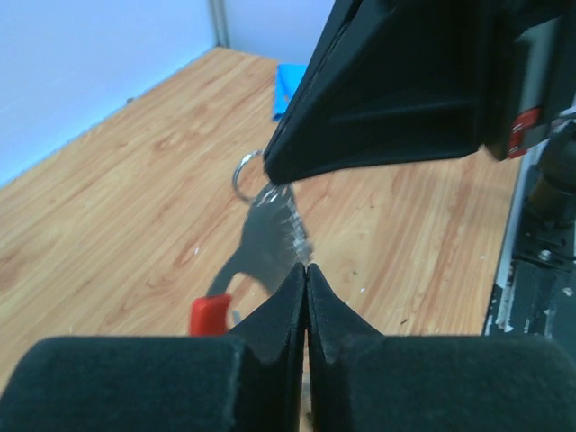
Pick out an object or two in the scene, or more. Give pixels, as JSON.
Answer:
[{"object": "keyring", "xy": [271, 236]}]

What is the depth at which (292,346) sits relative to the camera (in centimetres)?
7.1

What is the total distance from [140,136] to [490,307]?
61.2 centimetres

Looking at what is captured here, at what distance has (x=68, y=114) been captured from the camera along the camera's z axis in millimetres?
705

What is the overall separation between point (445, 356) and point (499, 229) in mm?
553

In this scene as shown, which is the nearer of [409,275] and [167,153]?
[409,275]

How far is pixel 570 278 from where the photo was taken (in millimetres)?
450

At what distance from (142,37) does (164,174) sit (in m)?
0.345

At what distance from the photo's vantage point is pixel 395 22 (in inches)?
4.13

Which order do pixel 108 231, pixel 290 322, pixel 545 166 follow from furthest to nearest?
pixel 108 231 → pixel 545 166 → pixel 290 322

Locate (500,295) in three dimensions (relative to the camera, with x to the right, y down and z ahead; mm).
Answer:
(251, 94, 444)

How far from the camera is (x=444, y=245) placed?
1.634 ft

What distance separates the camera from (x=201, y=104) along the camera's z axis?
2.511 feet

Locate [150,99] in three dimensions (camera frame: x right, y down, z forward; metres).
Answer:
(-0.273, -0.233, 0.788)

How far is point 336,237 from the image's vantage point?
517mm

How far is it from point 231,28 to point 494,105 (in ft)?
3.128

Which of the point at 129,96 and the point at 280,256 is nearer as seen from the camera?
the point at 280,256

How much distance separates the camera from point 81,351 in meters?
0.034
